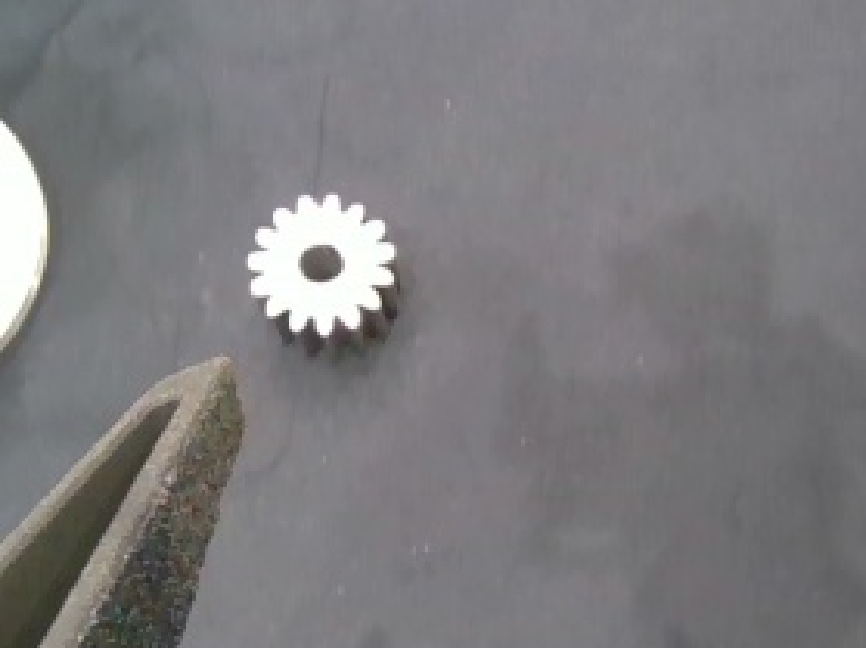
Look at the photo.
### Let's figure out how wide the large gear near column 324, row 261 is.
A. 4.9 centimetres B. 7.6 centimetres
A

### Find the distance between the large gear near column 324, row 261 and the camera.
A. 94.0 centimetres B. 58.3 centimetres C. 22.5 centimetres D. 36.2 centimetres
D

